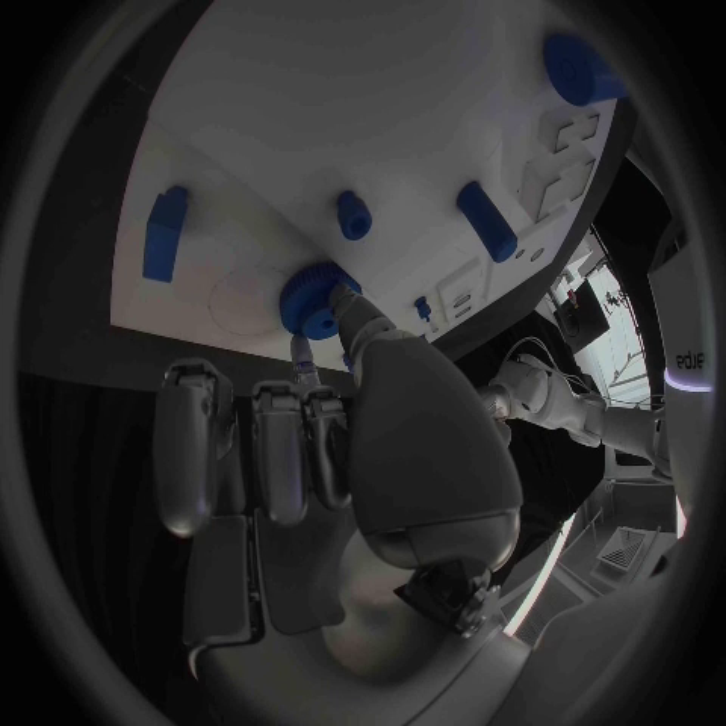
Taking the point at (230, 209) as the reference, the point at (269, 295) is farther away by six centimetres.
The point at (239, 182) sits six centimetres from the camera.
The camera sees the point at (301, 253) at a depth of eleven centimetres.
